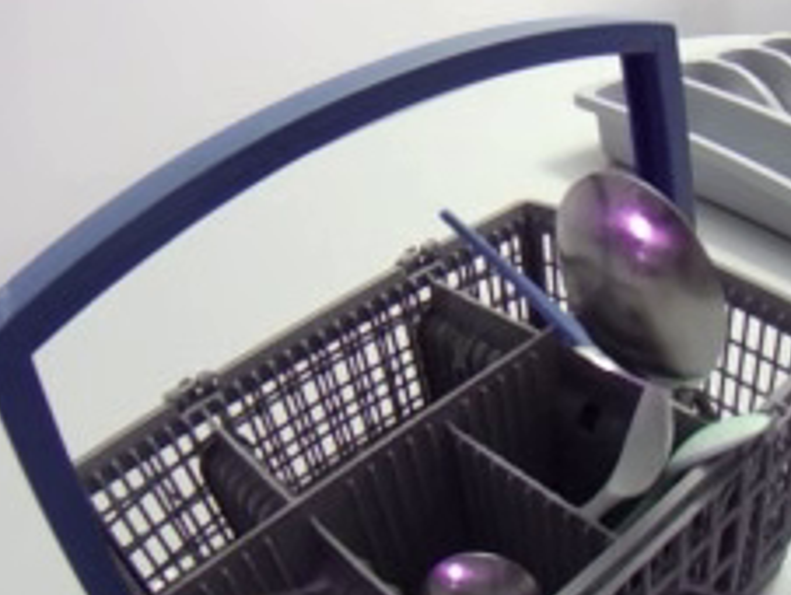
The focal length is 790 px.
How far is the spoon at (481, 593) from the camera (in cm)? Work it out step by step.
True size ≈ 2.7 cm
Opposite edges: (425, 593), (540, 593)
Size in pixels = 540 − 425 = 115 px
Distance from the camera = focal length × true size ÷ size in pixels = 790 × 2.7 ÷ 115 = 18.5 cm
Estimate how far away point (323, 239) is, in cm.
57.3
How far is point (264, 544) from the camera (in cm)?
20.5
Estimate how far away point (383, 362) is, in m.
0.311
